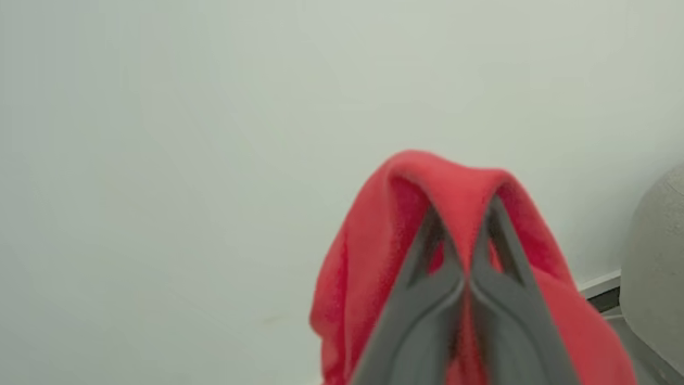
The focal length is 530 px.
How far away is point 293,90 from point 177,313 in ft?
0.885

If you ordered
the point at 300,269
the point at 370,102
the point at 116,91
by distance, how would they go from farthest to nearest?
1. the point at 300,269
2. the point at 370,102
3. the point at 116,91

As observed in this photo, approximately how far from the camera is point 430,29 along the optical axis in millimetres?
542

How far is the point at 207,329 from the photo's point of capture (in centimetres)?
62.4

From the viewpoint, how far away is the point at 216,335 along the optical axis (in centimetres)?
63.1

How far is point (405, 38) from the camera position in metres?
0.540

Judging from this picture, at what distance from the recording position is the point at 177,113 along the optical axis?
0.520m

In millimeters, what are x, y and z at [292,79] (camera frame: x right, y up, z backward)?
(-47, 110, -532)

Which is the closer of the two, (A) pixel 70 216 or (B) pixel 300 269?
(A) pixel 70 216

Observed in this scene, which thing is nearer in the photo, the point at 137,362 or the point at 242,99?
the point at 242,99

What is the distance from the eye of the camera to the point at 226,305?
61.7 cm

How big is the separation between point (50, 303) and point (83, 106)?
20.0 centimetres

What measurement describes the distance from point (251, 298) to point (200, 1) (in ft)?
1.041

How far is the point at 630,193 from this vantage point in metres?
0.700

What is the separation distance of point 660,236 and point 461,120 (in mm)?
257

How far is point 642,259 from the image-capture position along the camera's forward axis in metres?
0.565

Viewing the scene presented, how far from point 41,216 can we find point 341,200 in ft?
0.904

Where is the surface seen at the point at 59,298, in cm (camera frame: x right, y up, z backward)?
(-26.8, -10.2, -56.5)

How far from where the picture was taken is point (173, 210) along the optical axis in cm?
55.8

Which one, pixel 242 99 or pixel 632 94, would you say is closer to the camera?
pixel 242 99

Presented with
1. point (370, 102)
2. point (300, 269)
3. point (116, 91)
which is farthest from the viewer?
point (300, 269)

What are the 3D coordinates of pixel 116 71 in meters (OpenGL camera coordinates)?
(-0.190, 0.105, -0.492)

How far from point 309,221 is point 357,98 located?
147 millimetres
